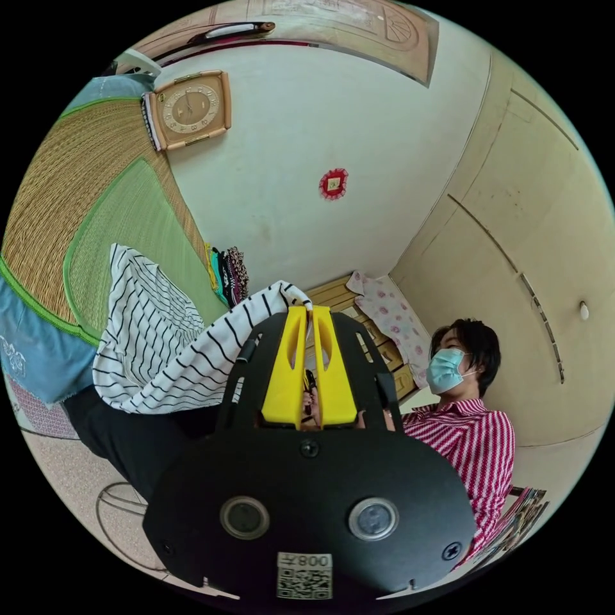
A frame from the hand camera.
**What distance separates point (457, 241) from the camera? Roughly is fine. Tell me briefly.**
1.9 metres or so.

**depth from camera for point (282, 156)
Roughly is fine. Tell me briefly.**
It's about 0.9 metres away.

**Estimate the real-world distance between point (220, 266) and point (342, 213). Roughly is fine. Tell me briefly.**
It comes to 1.2 metres.

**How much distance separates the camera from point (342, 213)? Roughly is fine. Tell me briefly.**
Approximately 1.6 metres.

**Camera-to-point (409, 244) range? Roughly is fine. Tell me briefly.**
Roughly 2.7 metres from the viewpoint.

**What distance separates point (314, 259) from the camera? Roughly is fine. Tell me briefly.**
Approximately 2.0 metres.

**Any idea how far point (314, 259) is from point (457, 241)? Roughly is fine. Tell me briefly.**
My estimate is 2.1 metres.

